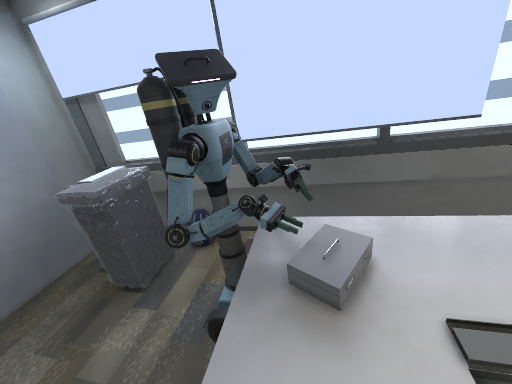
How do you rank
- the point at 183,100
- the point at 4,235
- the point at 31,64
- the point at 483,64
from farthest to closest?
1. the point at 31,64
2. the point at 4,235
3. the point at 483,64
4. the point at 183,100

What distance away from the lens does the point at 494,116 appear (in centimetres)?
461.0

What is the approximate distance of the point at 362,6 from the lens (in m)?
1.53

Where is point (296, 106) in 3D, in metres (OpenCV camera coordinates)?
(0.348, -0.735, 1.901)

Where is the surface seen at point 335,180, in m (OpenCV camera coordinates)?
(0.753, -0.109, 2.093)

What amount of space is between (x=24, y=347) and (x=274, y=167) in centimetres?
232.0

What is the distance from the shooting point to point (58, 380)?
4.619 ft

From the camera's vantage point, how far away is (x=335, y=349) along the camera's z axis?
514 mm

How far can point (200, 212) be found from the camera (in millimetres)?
2444

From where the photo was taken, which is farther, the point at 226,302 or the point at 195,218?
the point at 195,218

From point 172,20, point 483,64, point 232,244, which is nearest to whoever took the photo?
point 232,244

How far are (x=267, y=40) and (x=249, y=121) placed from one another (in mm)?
640

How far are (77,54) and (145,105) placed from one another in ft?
6.67

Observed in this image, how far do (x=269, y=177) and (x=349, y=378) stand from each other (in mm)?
796

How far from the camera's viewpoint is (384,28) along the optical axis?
1.55 metres

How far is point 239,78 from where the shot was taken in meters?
1.91

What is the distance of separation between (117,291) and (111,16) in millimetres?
2453

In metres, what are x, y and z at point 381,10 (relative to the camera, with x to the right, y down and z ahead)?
(0.859, -1.242, 1.513)

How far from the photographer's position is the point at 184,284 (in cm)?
199.2

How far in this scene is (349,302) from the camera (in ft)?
2.02

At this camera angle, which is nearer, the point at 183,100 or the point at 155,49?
the point at 183,100

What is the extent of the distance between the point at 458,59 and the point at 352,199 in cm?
126.0

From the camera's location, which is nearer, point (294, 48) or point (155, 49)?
point (294, 48)
